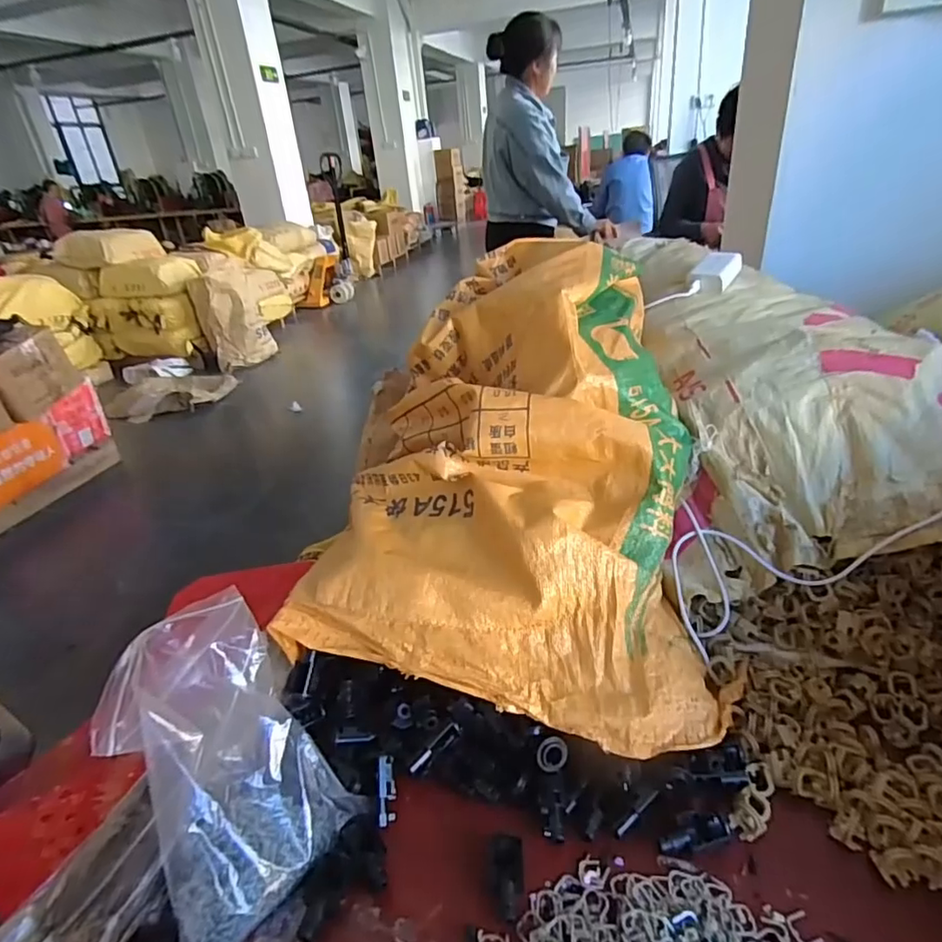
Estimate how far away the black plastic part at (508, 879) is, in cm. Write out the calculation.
Opposite edges: (505, 834), (512, 923)
Physical size ≈ 6.4 cm
Size in the image = √((512 − 505)² + (923 − 834)²) = 89 px
Focal length ≈ 560 px
Distance from the camera = focal length × physical size ÷ size in the image = 560 × 6.4 ÷ 89 = 40.3 cm
